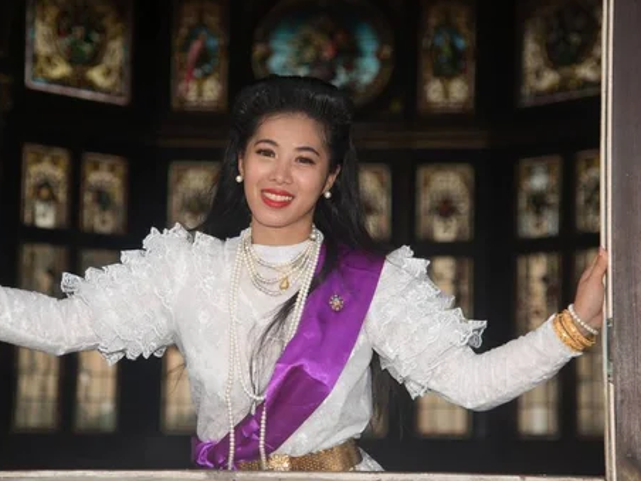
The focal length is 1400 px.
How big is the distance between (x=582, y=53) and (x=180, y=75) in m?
2.28

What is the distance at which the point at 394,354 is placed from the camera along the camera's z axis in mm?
3305

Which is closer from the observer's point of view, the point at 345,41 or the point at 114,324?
the point at 114,324

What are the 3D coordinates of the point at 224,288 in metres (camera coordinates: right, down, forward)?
(-0.23, 0.12, 3.38)

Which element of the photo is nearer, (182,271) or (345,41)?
(182,271)

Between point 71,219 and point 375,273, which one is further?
point 71,219

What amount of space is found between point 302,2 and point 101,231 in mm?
1767

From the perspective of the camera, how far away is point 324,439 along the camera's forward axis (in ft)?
10.8

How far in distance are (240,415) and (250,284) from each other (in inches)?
12.8

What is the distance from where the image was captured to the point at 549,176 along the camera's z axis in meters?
7.81

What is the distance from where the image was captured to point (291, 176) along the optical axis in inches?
130

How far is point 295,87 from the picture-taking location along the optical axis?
339 centimetres

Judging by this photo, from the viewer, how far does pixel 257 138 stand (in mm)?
3363

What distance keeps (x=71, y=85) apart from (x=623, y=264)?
17.2ft

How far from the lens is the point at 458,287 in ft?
26.5

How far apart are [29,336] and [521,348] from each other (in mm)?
1092

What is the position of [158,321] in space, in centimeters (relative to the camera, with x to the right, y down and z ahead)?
(-39, 19, 336)

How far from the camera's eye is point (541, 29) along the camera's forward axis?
7852 millimetres

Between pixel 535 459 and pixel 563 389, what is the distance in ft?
1.34

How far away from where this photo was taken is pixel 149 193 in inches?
313

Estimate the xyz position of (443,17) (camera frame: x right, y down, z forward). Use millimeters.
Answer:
(708, -1286, 8094)
